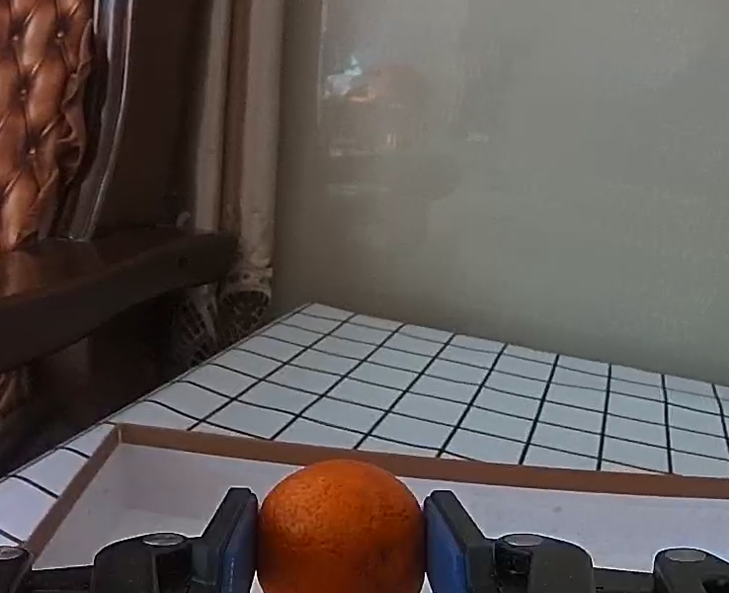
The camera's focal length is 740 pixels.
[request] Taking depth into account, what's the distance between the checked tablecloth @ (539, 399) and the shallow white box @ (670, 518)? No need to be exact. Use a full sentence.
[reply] In the real scene, the checked tablecloth @ (539, 399) and the shallow white box @ (670, 518) are separated by 212 millimetres, point to point.
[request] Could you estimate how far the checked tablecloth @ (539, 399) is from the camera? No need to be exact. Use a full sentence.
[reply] From where the picture was taken, the checked tablecloth @ (539, 399) is about 531 millimetres away.
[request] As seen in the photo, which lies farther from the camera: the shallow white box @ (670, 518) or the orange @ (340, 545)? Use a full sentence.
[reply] Of the shallow white box @ (670, 518) and the orange @ (340, 545), the camera is farther from the shallow white box.
